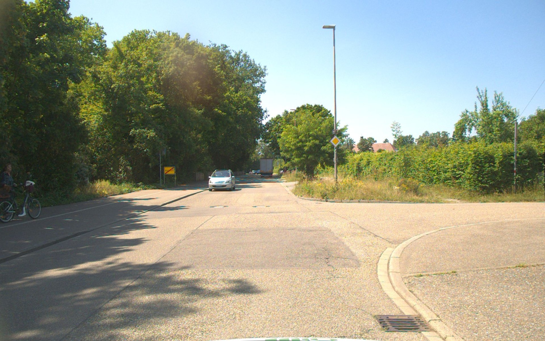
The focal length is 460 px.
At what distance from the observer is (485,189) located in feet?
61.5

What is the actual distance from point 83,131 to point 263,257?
16765mm

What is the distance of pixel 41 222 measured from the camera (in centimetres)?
1477

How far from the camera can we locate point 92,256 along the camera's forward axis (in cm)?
880

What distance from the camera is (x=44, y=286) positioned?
257 inches

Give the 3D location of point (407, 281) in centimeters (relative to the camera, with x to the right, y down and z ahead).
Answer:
(175, 145, 616)

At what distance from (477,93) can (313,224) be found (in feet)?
71.3

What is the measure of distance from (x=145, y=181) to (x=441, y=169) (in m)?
26.0

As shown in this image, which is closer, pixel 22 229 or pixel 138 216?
pixel 22 229

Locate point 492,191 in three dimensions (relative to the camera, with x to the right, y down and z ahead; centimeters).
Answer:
(880, 93, 1872)

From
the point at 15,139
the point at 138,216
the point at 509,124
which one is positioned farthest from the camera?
the point at 509,124

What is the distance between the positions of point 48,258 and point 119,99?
30.5 meters

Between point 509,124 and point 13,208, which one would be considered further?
point 509,124

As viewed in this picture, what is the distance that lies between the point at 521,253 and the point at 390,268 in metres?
2.12

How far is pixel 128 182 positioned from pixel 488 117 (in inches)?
1021

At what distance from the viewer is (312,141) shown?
40842 millimetres

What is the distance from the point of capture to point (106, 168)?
126 feet

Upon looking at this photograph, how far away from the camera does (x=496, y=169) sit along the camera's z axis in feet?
61.3

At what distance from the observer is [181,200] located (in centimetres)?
2502

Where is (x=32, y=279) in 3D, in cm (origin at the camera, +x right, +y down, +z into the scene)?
(-376, 163, 706)

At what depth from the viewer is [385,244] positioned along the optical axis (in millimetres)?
8596

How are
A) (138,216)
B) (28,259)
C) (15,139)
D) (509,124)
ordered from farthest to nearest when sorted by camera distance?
(509,124) → (15,139) → (138,216) → (28,259)

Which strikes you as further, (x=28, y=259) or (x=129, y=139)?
(x=129, y=139)
